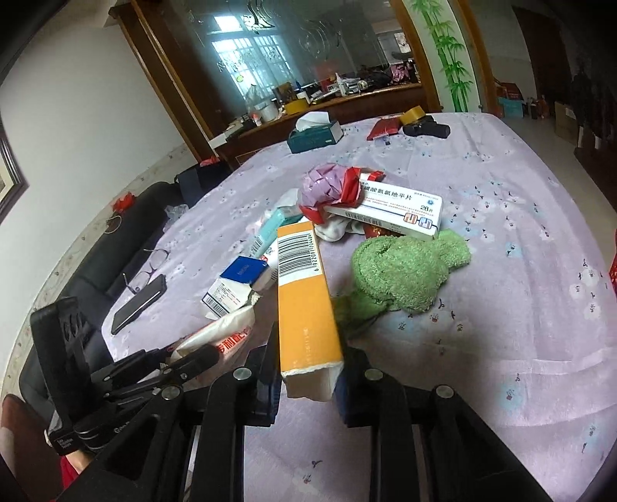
Q1. Is the distance from the camera to the surface at (111,334) smaller than the distance from the camera to the surface at (304,124)?
A1. yep

Q2. Relative to the camera, is the surface at (340,437) nearer than the surface at (162,277)?
A2. yep

Q3. camera distance: the surface at (147,307) less than the surface at (415,262)?
A3. nope

Q4. Quick one: depth of the surface at (428,257)? (in centimeters)
A4. ~15.2 cm

